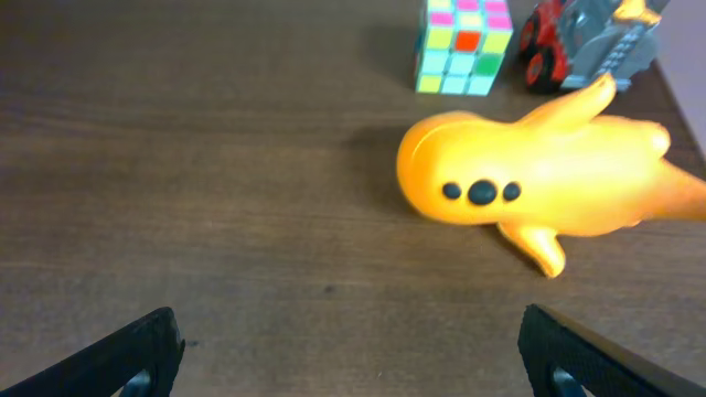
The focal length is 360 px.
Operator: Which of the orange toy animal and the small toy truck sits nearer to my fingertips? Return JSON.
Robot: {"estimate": "orange toy animal"}
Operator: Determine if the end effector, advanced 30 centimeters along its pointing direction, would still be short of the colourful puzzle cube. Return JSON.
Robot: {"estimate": false}
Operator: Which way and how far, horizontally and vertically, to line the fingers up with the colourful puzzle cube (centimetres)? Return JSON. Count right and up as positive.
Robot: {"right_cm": 7.5, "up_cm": 6.0}
